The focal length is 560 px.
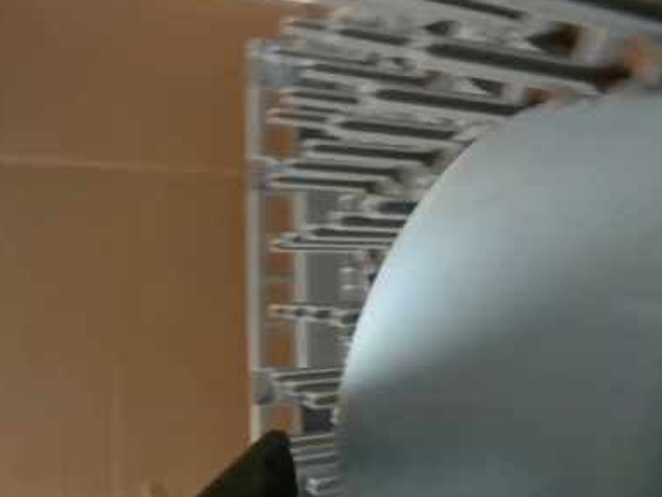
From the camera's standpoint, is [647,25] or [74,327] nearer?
[647,25]

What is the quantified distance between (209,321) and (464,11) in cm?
47.5

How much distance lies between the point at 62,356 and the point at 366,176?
390mm

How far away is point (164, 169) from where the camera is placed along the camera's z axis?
2.142 feet

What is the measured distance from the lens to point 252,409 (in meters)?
0.50

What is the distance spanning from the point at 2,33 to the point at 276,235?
369mm

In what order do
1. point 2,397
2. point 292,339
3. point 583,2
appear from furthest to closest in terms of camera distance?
point 2,397 → point 292,339 → point 583,2

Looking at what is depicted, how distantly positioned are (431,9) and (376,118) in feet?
0.22

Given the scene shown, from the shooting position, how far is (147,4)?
659 mm

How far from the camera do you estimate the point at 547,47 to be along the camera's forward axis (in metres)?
0.25

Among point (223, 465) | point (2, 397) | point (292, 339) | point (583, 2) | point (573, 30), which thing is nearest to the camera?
point (583, 2)

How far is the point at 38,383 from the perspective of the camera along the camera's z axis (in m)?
0.61

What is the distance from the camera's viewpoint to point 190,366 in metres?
0.65

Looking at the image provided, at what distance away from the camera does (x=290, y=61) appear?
497mm

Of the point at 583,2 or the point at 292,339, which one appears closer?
the point at 583,2

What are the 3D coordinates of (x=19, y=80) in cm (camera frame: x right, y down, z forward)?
(-31.8, -17.3, 61.8)

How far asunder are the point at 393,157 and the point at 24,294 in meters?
0.44

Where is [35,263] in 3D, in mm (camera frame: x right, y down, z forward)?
(-303, 16, 613)

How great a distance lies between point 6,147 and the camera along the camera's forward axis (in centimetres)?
61.0

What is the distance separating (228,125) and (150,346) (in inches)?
10.48

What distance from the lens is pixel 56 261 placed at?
2.029 ft

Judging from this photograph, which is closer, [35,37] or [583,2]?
[583,2]

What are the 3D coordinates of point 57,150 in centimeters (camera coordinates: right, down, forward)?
(-28.4, -10.2, 62.4)
